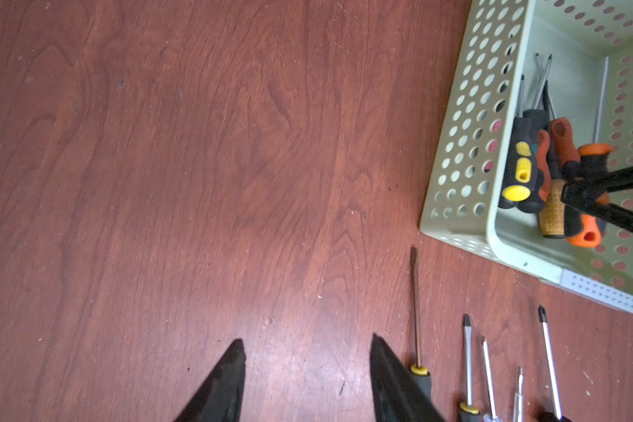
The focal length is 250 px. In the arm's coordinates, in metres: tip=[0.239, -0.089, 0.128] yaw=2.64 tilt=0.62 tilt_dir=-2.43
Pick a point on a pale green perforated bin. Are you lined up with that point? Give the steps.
Pale green perforated bin: at (556, 13)
Where the gripper would land if it went straight down: (277, 281)
Offset right in the image ≈ 0.306 m
Offset up in the image ≈ 0.263 m
Image right, in the arm's axes = (cos(yaw), sin(yaw)) = (cos(2.64), sin(2.64)) = (-0.877, 0.481)
Image up, in the arm's axes = (-sin(yaw), cos(yaw)) = (-0.481, -0.877)
Move = offset right × image right + offset up × image up = 0.306 × (-0.877, 0.481) + 0.263 × (-0.481, -0.877) = (-0.395, -0.083) m
Goal = tip + move = (0.239, -0.089) + (-0.395, -0.083) = (-0.156, -0.172) m
Distance to move = √((-0.395)² + (-0.083)²) = 0.404 m
Lined up (within 0.02 m)? 0.404 ≥ 0.02, so no
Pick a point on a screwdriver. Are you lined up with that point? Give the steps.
Screwdriver: at (419, 368)
Where the gripper would land if it went straight down: (277, 281)
Offset right in the image ≈ 0.124 m
Offset up in the image ≈ -0.074 m
Image right, in the arm's axes = (cos(yaw), sin(yaw)) = (cos(2.64), sin(2.64)) = (-0.877, 0.481)
Image up, in the arm's axes = (-sin(yaw), cos(yaw)) = (-0.481, -0.877)
Move = offset right × image right + offset up × image up = 0.124 × (-0.877, 0.481) + (-0.074) × (-0.481, -0.877) = (-0.073, 0.125) m
Goal = tip + move = (0.239, -0.089) + (-0.073, 0.125) = (0.166, 0.036) m
Distance to move = √((-0.073)² + 0.125²) = 0.145 m
Lined up (within 0.02 m)? 0.145 ≥ 0.02, so no
